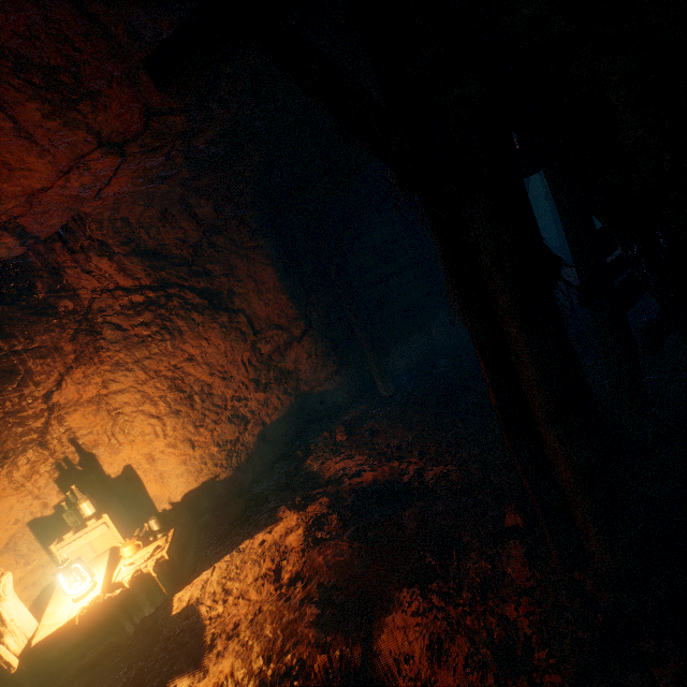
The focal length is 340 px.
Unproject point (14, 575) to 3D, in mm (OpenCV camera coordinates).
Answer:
(-4389, 3100, 4582)

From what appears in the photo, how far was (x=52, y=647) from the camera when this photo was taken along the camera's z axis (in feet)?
10.8

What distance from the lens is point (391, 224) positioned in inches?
297

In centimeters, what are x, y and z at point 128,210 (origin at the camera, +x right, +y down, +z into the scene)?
(-293, -181, 468)

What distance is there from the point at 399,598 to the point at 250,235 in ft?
17.0

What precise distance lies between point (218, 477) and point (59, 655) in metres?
2.44

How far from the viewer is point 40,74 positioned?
2.15 metres

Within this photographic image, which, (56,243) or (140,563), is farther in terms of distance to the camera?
(56,243)

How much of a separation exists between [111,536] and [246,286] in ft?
13.4

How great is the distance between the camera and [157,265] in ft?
17.3

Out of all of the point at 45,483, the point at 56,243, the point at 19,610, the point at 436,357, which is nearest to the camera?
the point at 19,610

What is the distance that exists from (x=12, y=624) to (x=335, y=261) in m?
6.01

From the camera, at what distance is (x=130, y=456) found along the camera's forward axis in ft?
17.3

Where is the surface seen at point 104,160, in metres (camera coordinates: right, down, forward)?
(-2.25, -1.72, 3.23)

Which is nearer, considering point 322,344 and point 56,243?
point 56,243

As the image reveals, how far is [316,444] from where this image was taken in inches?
245

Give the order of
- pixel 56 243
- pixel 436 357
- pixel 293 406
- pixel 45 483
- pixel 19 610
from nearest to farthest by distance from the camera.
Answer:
pixel 19 610
pixel 56 243
pixel 45 483
pixel 293 406
pixel 436 357

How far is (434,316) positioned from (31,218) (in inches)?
272

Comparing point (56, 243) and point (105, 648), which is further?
point (56, 243)

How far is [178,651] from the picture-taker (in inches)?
121

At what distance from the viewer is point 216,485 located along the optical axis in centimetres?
539

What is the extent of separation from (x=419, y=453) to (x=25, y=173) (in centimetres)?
514

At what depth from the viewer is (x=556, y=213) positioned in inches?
396
